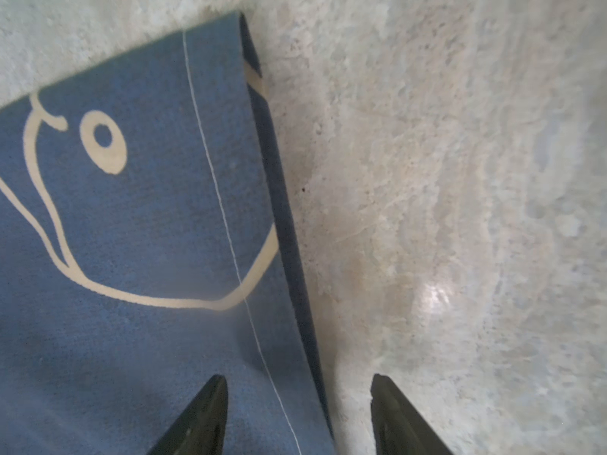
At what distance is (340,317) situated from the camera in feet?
0.336

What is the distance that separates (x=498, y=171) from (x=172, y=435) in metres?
0.118

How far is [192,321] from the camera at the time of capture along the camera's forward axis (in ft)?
0.360

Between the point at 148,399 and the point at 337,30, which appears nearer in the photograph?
the point at 337,30

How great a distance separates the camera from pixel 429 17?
8.1 centimetres

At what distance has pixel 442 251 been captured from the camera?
0.299 feet

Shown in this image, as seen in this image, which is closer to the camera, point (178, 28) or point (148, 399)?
point (178, 28)

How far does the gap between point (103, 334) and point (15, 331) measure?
0.056 metres

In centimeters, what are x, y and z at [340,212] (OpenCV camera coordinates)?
(1.4, -0.5, 9.6)

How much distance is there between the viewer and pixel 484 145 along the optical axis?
0.083 m

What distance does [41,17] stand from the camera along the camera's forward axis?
105mm

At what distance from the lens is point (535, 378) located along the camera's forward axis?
92mm

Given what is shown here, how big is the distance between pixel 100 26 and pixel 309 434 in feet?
0.588

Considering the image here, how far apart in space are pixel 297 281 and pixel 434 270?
0.050m

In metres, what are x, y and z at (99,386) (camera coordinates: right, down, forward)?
(-0.106, 0.077, 0.129)

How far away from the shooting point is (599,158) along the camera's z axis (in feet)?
0.256

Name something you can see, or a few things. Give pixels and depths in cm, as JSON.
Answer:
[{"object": "pillowcase", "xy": [103, 236], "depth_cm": 10.6}]
